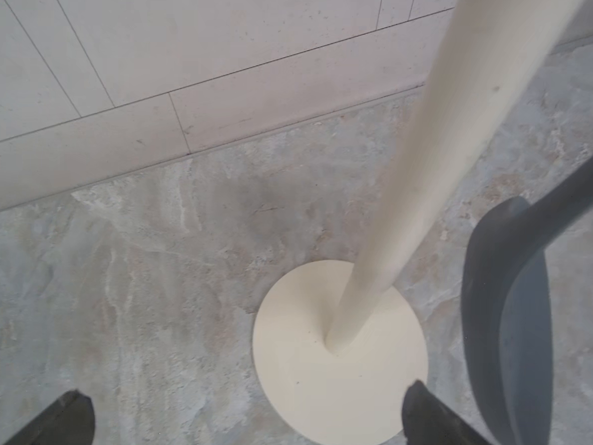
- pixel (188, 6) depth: 28.5 centimeters.
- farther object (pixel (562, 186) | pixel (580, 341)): Pixel (580, 341).
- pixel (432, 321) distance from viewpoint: 29.5 centimeters.
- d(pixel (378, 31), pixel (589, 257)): 27.8 centimeters.
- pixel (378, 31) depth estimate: 37.9 centimeters.
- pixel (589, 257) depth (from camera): 32.6 centimeters.
